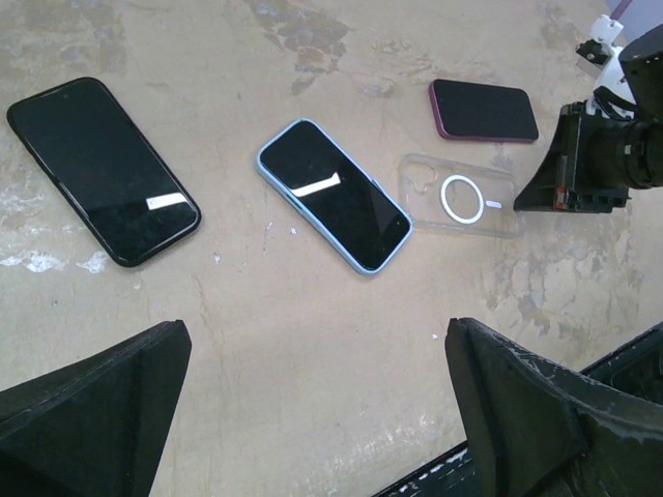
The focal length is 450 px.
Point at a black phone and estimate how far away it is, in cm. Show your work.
Location: (103, 170)
Endpoints: (45, 90), (166, 247)
Apparent span = √((166 - 45)² + (247 - 90)²) = 198 px
True span ≈ 15.2 cm
Depth = focal length · true span / apparent span = 450 · 15.2 / 198 = 34.5 cm
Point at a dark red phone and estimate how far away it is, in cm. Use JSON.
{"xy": [485, 109], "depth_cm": 51.4}
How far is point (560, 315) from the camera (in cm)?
48.4
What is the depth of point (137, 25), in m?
0.392
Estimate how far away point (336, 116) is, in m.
0.443
